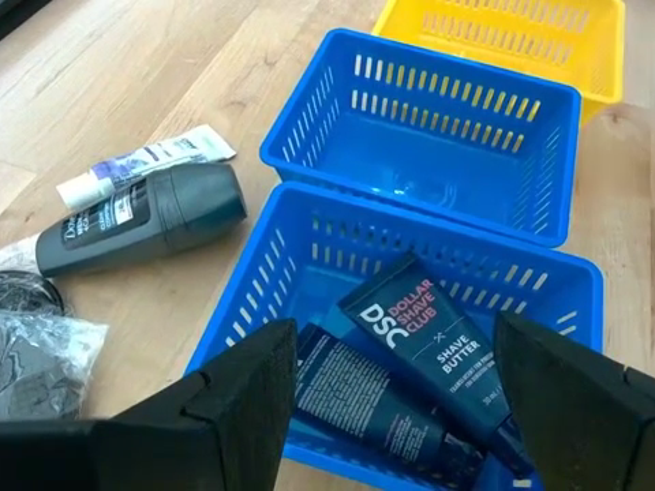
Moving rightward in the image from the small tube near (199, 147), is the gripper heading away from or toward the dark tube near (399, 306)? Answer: toward
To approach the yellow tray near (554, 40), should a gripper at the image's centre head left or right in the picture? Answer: right
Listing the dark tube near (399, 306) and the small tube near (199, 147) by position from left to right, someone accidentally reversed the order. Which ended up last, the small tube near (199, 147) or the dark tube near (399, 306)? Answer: the small tube
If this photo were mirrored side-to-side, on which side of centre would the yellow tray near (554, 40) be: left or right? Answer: left
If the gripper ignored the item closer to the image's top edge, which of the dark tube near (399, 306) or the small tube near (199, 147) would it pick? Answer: the dark tube
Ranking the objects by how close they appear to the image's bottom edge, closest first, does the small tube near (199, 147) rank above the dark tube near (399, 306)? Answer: no
